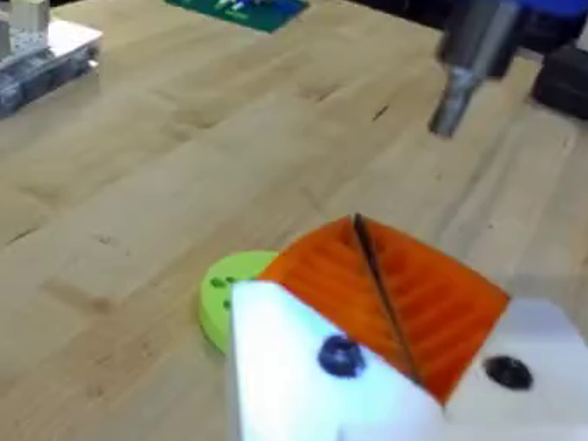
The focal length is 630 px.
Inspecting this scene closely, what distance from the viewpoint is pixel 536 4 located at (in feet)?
0.31

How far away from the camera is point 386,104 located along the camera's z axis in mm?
729

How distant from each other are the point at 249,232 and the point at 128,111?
211 millimetres

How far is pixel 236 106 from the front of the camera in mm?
656

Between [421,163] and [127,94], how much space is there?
302 mm

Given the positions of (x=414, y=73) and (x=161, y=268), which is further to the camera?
(x=414, y=73)

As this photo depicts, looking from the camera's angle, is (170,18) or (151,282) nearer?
(151,282)

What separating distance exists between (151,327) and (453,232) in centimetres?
27.4

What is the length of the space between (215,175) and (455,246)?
0.20m

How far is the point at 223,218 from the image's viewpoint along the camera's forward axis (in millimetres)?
486

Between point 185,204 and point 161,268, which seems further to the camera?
point 185,204

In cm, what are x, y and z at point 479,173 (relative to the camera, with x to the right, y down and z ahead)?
(17.6, -4.5, 63.5)

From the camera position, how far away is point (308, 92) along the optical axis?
0.72 m

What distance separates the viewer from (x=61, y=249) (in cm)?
41.6

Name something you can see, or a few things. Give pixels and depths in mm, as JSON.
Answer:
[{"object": "green board", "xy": [236, 0], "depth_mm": 949}]

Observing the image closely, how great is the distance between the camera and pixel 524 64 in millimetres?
928

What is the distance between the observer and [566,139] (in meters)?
0.74

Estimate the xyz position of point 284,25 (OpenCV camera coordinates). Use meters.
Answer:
(-0.014, -0.278, 0.896)
